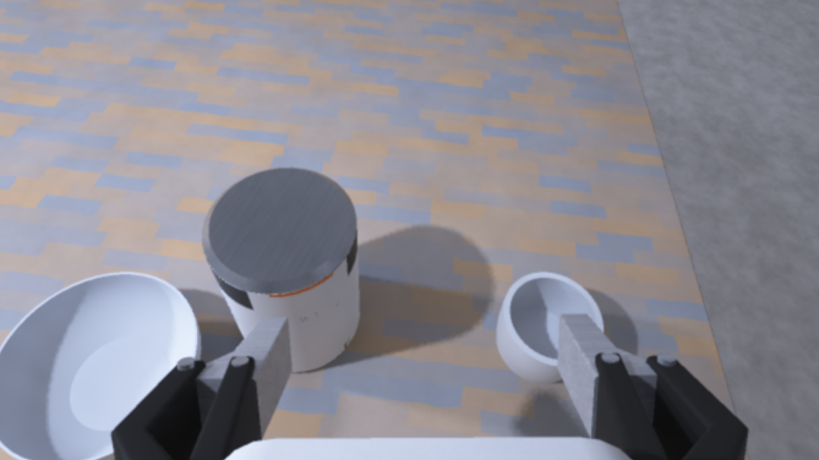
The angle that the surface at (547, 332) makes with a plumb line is 90°.
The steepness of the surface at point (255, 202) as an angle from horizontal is 0°.
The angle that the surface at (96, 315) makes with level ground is 48°.
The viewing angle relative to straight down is 34°.
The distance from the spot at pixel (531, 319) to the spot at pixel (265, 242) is 0.189m.
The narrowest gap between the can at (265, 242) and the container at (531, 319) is 0.086m.
